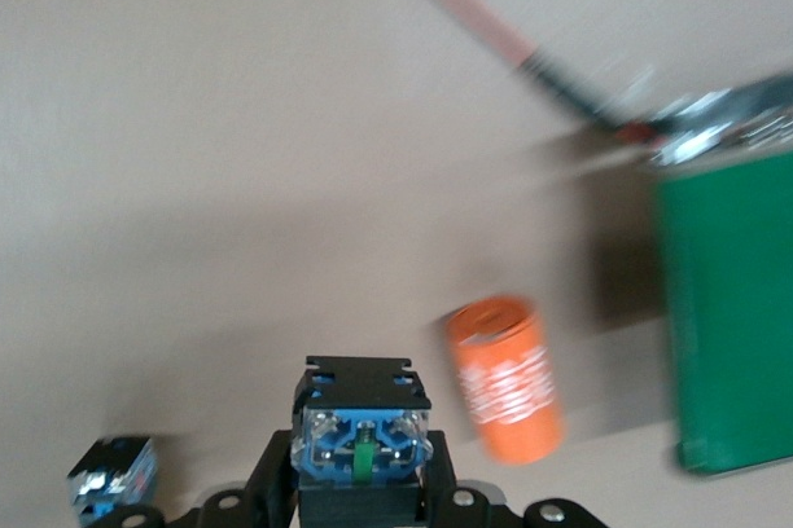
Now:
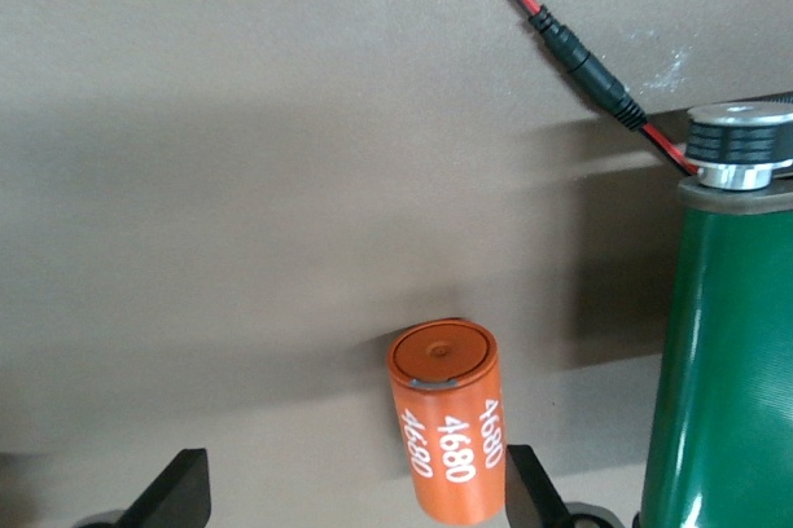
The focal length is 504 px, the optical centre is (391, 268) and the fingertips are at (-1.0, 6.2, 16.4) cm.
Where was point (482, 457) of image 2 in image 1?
[533, 398]
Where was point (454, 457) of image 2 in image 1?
[509, 399]
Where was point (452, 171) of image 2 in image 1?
[478, 183]
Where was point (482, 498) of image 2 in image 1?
[540, 436]
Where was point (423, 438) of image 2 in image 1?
[482, 387]
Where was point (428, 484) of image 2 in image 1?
[489, 429]
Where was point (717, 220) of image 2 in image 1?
[679, 183]
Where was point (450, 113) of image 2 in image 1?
[470, 141]
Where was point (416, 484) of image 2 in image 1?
[482, 433]
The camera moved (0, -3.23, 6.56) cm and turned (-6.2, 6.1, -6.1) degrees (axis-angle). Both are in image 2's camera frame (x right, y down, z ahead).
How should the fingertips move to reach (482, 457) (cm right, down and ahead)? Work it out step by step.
Same point in image 1: (533, 398)
Lens distortion: small
Corrected for the turn = (533, 398) rotated by (6.2, -6.1, 6.1) degrees = (463, 350)
Shift in y = 350 - 457 = -107 px
Pixels from centre = 350 - 268 = 82 px
Depth = (focal length · move down - pixels from centre · move ahead) / shift = (504 · (-3.23) - 82 · 6.56) / (-107) = (-1627.92 - 537.92) / (-107) = -2165.84 / (-107) = 20.2 cm
Right of the camera = (x - centre x) · depth / focal length = (482 - 391) · 20.2 / 504 = 3.6 cm
Down from the camera = (y - centre y) · depth / focal length = (457 - 268) · 20.2 / 504 = 7.6 cm
Offset = (right, down, depth) - fingertips = (3.6, 7.6, 20.2) - (-1.0, 6.2, 16.4) = (4.6, 1.4, 3.8) cm
If I closed now, would that point be between the fingertips? no
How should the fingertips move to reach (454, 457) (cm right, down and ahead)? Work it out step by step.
Same point in image 1: (509, 399)
Lens distortion: small
Corrected for the turn = (509, 399) rotated by (6.2, -6.1, 6.1) degrees = (441, 349)
Shift in y = 349 - 457 = -108 px
Pixels from centre = 349 - 268 = 81 px
Depth = (focal length · move down - pixels from centre · move ahead) / shift = (504 · (-3.23) - 81 · 6.56) / (-108) = (-1627.92 - 531.36) / (-108) = -2159.28 / (-108) = 20.0 cm
Right of the camera = (x - centre x) · depth / focal length = (454 - 391) · 20.0 / 504 = 2.5 cm
Down from the camera = (y - centre y) · depth / focal length = (457 - 268) · 20.0 / 504 = 7.5 cm
Offset = (right, down, depth) - fingertips = (2.5, 7.5, 20.0) - (-1.0, 6.2, 16.4) = (3.5, 1.3, 3.6) cm
If I closed now, would that point be between the fingertips? no
